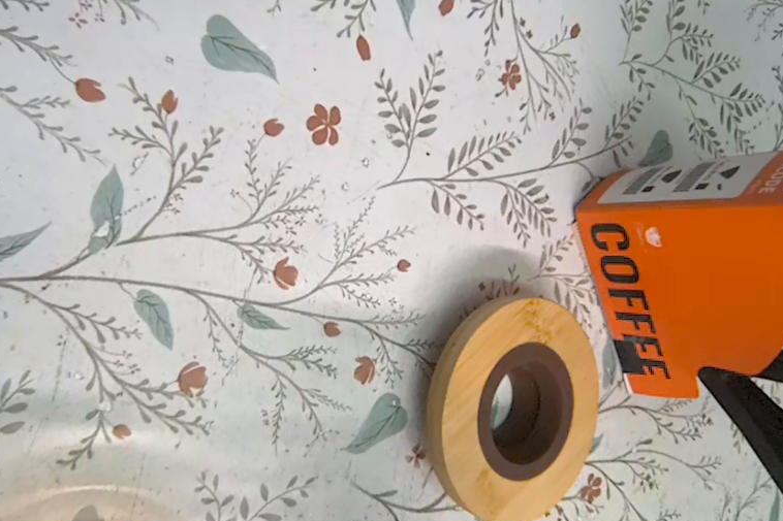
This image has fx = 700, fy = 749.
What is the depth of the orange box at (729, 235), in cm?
31.0
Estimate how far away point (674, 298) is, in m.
0.343
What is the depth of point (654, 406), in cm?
41.4
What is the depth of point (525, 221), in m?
0.352
